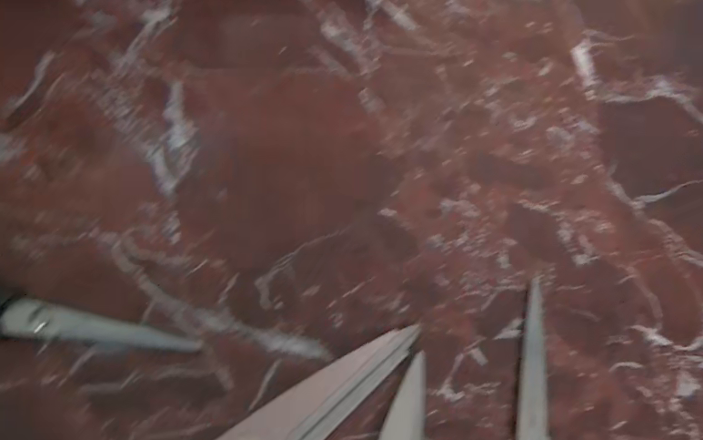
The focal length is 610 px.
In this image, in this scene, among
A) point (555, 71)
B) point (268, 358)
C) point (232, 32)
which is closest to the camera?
point (268, 358)

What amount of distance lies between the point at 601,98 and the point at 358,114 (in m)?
0.17

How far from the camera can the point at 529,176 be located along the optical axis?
1.120 ft

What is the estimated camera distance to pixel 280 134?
32.8cm

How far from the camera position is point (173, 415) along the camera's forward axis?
0.26m

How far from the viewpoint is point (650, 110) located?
38.4cm

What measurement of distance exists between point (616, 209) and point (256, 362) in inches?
8.40

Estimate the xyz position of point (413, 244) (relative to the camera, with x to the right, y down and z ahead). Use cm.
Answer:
(3.3, 1.0, 30.9)

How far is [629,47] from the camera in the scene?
410mm

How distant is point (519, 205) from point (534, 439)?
115 millimetres

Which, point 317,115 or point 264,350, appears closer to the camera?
point 264,350

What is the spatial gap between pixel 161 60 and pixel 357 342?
0.18m

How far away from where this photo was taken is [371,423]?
0.877 feet

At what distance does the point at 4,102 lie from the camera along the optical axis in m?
0.31

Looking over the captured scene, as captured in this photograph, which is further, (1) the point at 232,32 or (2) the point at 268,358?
(1) the point at 232,32

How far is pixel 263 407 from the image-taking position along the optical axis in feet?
0.84

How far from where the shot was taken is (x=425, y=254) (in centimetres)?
30.8

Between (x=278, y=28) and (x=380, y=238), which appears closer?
(x=380, y=238)

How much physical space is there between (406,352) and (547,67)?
210mm

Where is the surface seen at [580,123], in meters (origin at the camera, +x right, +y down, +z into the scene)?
(0.145, -0.057, 0.368)

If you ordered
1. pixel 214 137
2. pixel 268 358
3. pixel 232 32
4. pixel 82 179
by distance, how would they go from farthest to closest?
1. pixel 232 32
2. pixel 214 137
3. pixel 82 179
4. pixel 268 358

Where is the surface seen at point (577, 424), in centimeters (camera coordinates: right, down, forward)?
(10.4, 8.6, 28.0)

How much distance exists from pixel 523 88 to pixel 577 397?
178 millimetres
